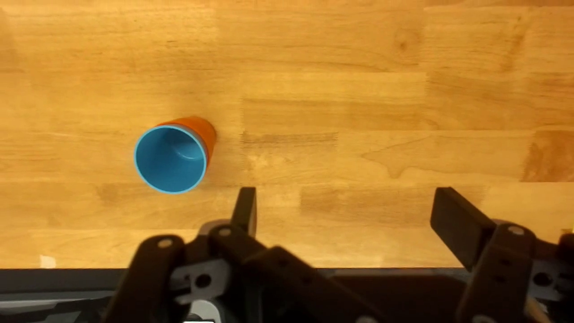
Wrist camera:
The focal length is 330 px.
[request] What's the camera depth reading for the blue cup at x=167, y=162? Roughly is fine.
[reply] 41 cm.
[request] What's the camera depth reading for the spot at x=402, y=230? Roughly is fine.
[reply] 50 cm.
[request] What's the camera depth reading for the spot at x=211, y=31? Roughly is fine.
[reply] 41 cm.
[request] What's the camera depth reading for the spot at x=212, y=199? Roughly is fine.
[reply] 49 cm.
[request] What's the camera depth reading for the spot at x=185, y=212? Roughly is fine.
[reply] 49 cm.
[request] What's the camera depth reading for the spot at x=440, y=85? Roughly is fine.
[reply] 43 cm.
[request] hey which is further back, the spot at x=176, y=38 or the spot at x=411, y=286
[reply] The spot at x=176, y=38.
